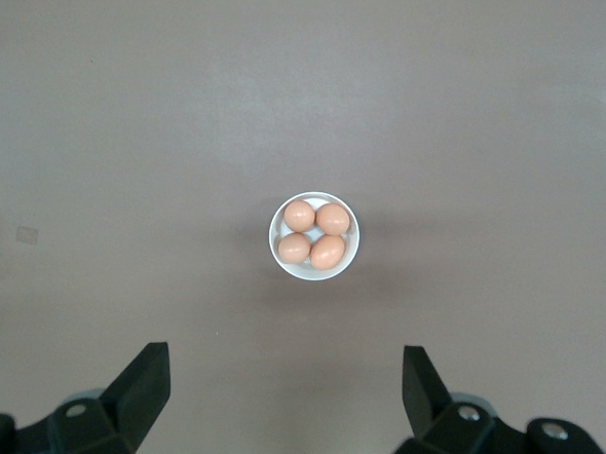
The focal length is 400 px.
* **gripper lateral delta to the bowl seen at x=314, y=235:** Right by 0.013 m.
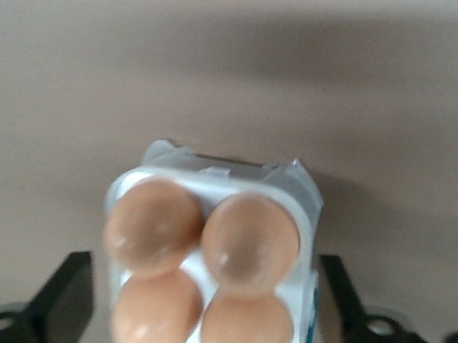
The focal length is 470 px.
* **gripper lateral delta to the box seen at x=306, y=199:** Right by 0.042 m.
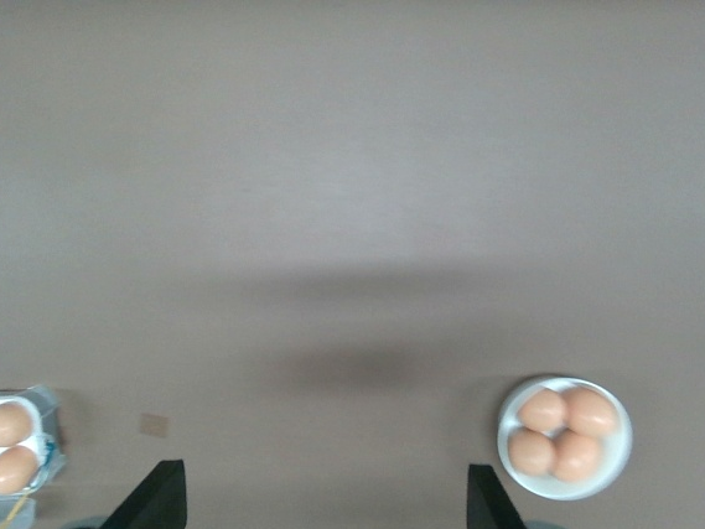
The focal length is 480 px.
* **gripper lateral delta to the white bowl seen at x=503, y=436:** Right by 0.149 m.
